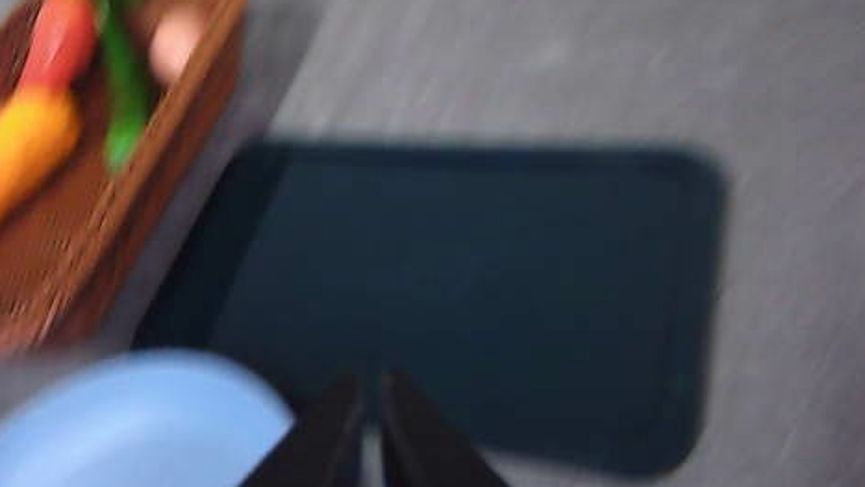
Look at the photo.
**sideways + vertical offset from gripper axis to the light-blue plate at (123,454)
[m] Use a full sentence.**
It's 0.112 meters to the left and 0.177 meters down in the gripper's frame.

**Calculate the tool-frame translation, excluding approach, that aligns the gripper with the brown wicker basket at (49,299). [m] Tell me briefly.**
You'd move 0.145 meters to the left and 0.111 meters down.

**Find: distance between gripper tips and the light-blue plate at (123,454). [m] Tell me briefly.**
About 0.296 meters straight-line.

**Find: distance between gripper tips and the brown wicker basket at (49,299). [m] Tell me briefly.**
About 0.298 meters straight-line.

